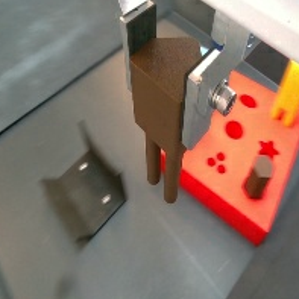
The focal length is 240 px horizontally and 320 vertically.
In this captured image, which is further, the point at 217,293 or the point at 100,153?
the point at 100,153

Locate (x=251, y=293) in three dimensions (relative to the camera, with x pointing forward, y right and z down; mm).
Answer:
(337, 148, 157)

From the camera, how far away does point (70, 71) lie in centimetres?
59.6

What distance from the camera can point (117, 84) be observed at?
0.591 meters

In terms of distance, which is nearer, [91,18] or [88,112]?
[88,112]

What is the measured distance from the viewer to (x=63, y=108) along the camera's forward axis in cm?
56.2

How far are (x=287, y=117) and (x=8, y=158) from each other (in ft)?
1.858

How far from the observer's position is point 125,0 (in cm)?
12.5

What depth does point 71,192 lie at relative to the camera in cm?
45.4

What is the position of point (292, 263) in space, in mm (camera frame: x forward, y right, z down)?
(331, 204, 122)

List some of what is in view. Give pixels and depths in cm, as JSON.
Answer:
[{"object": "board", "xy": [231, 184], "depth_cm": 39.8}]

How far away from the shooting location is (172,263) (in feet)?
1.291

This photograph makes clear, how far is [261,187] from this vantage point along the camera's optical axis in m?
0.361

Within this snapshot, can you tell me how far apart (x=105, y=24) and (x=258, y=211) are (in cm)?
50.8

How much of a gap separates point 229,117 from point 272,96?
4.16 inches

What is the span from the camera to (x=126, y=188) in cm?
46.0

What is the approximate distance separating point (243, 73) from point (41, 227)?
1.716 ft

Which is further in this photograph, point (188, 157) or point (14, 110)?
point (14, 110)
